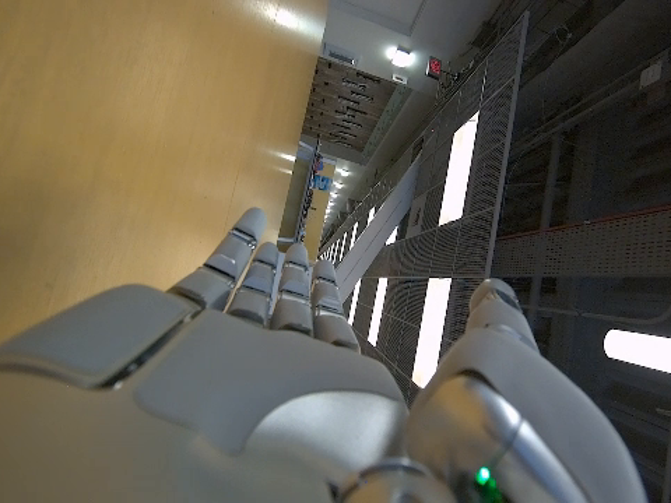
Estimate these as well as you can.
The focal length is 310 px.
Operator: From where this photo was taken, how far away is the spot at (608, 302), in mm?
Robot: 2701 mm.
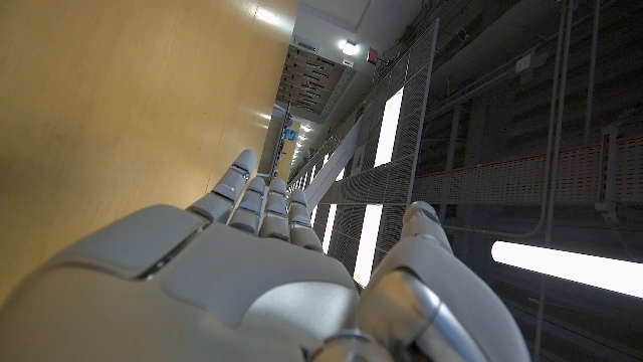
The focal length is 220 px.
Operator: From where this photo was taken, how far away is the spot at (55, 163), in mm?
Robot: 137 mm.
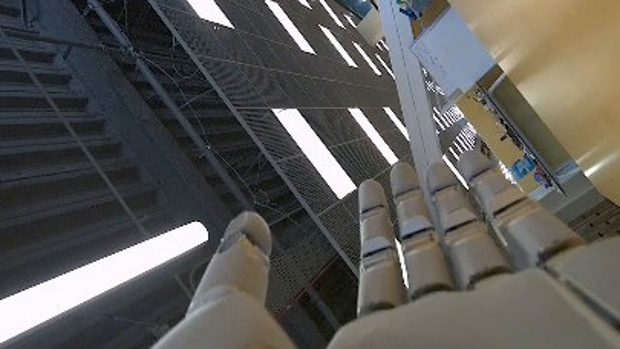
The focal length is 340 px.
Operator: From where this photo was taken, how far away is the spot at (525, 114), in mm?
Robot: 4792 mm.
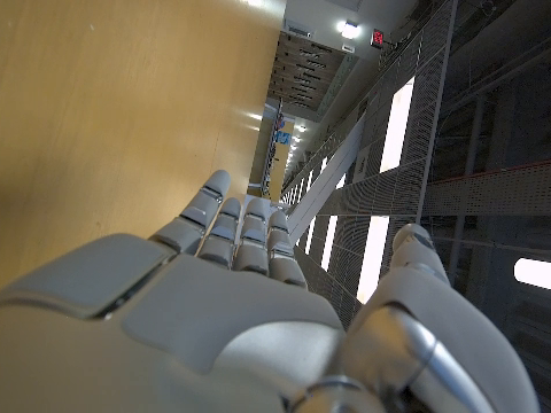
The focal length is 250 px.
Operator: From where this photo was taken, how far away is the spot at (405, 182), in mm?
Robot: 3319 mm.
